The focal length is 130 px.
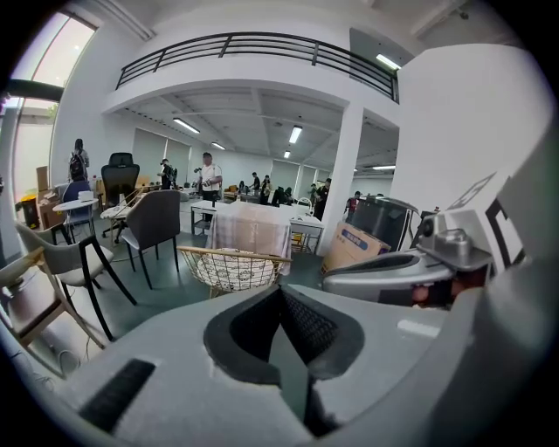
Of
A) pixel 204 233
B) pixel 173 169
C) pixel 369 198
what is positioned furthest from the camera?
pixel 173 169

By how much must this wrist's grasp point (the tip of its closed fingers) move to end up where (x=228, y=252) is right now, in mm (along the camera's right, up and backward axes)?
(-155, -38, -247)

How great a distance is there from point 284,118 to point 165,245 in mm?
3204

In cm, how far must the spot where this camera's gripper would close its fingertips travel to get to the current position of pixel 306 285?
137.5

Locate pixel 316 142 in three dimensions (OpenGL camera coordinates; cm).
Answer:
(119.8, 256.3, -387.6)

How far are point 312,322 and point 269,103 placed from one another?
3.255 metres

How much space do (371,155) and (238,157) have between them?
491.8cm

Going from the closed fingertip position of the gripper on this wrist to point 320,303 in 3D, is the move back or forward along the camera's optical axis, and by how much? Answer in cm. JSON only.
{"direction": "back", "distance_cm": 4.2}

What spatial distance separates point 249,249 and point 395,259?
1042 millimetres

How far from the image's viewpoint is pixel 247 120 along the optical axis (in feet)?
9.794

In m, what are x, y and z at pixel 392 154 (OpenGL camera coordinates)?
(3.166, 1.880, -2.804)

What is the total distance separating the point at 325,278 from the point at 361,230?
3.988ft

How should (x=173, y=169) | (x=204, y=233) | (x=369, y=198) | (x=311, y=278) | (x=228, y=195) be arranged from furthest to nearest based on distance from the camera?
(x=228, y=195)
(x=173, y=169)
(x=204, y=233)
(x=311, y=278)
(x=369, y=198)

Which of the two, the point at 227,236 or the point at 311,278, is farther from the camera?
the point at 311,278

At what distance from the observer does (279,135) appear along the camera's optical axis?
382.1 centimetres

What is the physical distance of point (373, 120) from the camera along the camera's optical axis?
156.4cm

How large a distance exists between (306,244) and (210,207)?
1.822 m

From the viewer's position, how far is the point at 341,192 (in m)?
1.696

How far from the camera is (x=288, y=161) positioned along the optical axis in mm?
5013

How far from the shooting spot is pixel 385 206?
3.428 ft

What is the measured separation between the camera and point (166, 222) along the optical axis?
0.785 meters

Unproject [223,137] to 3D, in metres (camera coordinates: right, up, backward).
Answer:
(-2.190, 3.216, -4.361)

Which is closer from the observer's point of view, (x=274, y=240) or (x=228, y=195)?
(x=274, y=240)

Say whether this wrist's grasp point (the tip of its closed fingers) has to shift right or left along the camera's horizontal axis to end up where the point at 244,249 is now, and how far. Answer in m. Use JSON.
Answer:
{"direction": "left", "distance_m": 0.307}

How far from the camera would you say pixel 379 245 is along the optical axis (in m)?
0.870

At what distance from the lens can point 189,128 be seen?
9.342ft

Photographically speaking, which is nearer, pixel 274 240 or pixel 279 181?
pixel 274 240
